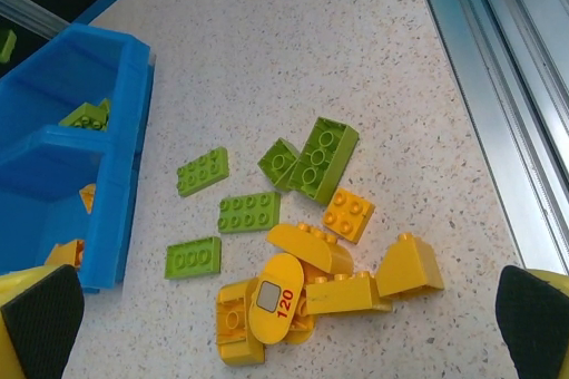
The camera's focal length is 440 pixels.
What depth would a depth sensor at the camera report for the orange lego at pixel 347,213 (cm)? Return JSON.
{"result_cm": 32.2}

Is the orange lego at pixel 347,213 on the gripper's right or left side? Return JSON.
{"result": "right"}

What is the depth gap between the gripper fingertips and the lime-green lego at pixel 256,211, along the approach direction only (cm)? Return JSON.
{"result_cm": 23.8}

Along the approach direction, how far must the gripper still advance to reach the long green brick at pixel 207,171 (cm)? Return JSON.
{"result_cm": 30.2}

If the gripper were to line up with the long green brick at pixel 207,171, would it shift left or right? Return JSON.
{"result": "left"}

To get my fingers lined up with the lime-green lego at pixel 256,211, which way and how far do I move sideways (cm)? Return JSON. Positive means left.
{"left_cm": 2.8}

